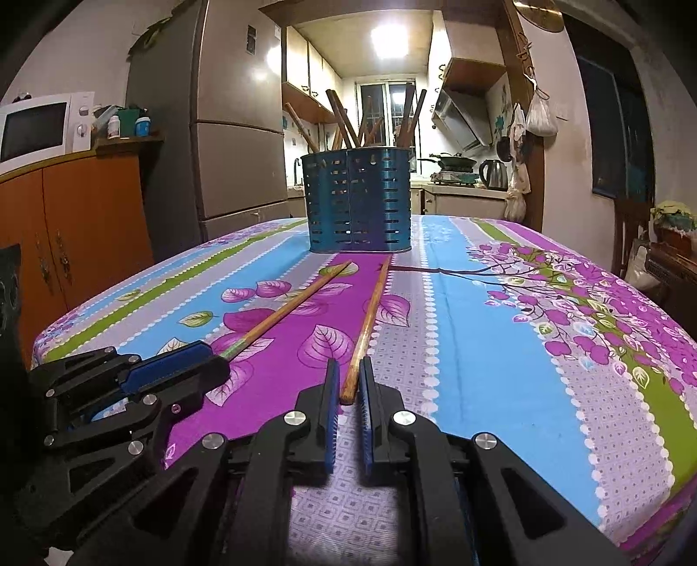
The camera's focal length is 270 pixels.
For this image, is point x=498, y=260 less than 20cm away from the camera? Write 1 for yes and 0 for no. Answer: 0
Seen from the camera, which is farther off, point x=570, y=222 or point x=203, y=335? Answer: point x=570, y=222
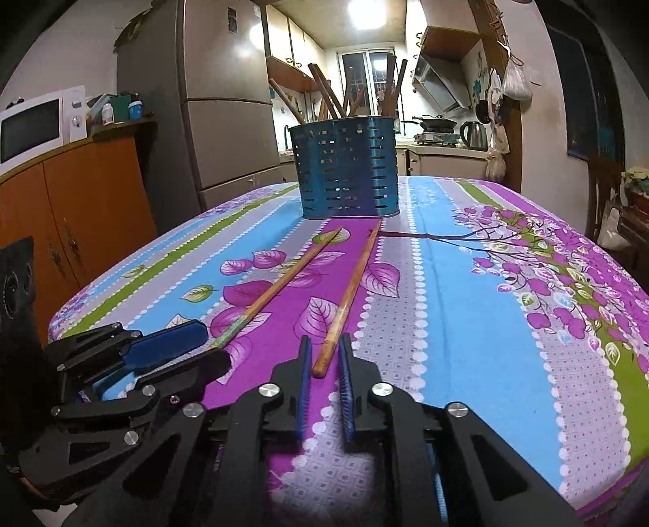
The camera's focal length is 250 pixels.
For this image, is point x=369, y=431 less than 5cm away from the camera? Write 1 for yes and 0 for no. Answer: 0
Seen from the camera, which is farther off, point x=250, y=411 or point x=212, y=397? Answer: point x=212, y=397
